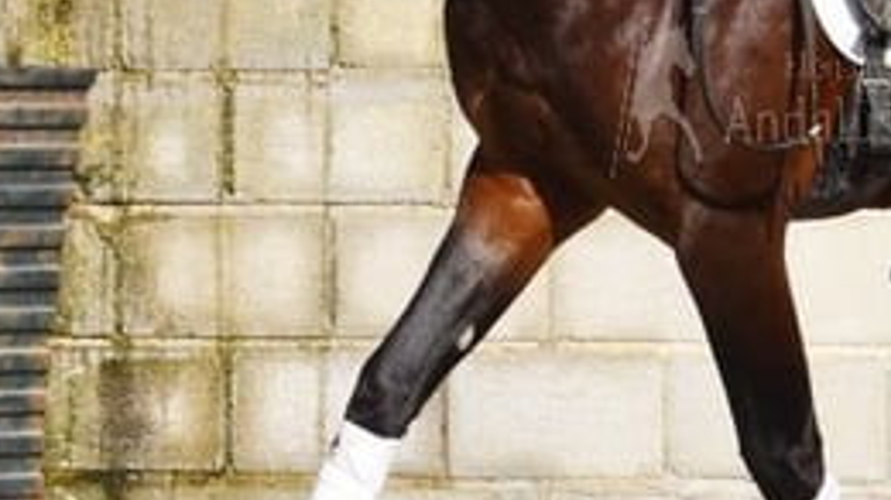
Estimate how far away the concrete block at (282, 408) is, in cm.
1985.9
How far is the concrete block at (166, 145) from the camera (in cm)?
2001.6
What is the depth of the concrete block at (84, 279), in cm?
2004.7
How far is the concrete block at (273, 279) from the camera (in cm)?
1987.5
